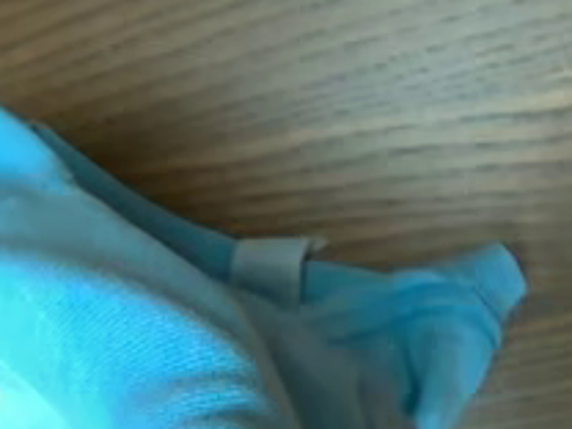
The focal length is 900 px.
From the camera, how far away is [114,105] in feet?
1.131

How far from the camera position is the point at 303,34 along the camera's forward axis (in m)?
0.325

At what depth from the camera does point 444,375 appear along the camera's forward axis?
0.995ft

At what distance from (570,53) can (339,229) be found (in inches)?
4.00

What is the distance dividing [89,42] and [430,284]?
160mm

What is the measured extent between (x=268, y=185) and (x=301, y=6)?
6.7 centimetres

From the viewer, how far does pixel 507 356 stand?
317 mm

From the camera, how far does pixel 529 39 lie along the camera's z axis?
0.306 m

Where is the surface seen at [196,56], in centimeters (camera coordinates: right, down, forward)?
(-3.4, -6.0, 33.5)

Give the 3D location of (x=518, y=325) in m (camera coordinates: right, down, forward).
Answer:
(0.082, 0.039, 0.315)

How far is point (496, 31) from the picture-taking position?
0.308 m

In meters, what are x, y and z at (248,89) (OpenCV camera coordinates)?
(-0.014, -0.047, 0.331)

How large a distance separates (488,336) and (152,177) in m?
0.138

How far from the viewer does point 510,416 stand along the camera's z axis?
31.8 centimetres

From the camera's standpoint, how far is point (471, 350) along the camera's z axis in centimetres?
30.6

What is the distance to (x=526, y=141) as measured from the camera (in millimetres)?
309
